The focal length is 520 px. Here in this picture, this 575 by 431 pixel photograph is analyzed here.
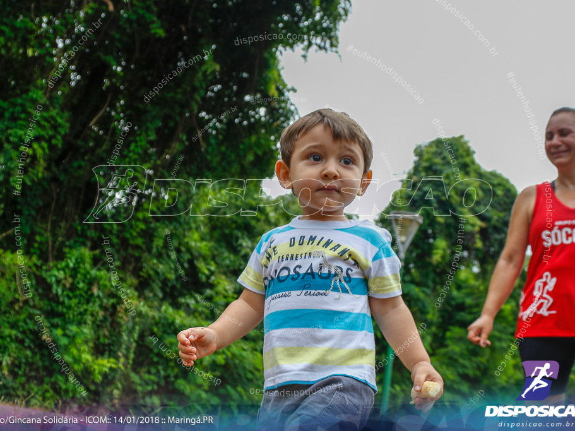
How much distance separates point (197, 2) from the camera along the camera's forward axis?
177 inches

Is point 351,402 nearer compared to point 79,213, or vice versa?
point 351,402

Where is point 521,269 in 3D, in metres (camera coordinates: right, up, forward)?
(0.97, -0.22, 2.16)

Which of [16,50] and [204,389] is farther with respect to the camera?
[204,389]

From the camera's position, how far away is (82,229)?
422 centimetres

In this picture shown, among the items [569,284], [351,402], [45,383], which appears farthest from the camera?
[45,383]

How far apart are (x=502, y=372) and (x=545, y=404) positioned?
4.62 meters

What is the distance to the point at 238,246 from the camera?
570 centimetres

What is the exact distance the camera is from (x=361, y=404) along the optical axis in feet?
4.11

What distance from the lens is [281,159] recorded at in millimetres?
1611

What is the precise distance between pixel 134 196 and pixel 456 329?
3.71 m

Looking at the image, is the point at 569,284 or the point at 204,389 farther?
the point at 204,389

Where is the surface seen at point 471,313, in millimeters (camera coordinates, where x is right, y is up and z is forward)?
(2096, -1124, 5935)

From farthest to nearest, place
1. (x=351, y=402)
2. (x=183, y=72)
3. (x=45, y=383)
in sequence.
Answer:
(x=183, y=72) > (x=45, y=383) > (x=351, y=402)

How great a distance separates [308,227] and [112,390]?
324cm

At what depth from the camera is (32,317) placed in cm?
373

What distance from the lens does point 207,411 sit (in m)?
3.64

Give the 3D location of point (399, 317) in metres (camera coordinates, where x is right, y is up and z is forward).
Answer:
(0.30, -0.27, 1.39)

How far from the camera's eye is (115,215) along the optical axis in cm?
430

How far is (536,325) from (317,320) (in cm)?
105

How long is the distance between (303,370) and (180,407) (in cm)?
245

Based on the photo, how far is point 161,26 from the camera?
14.2 ft

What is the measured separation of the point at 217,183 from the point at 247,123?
671 mm
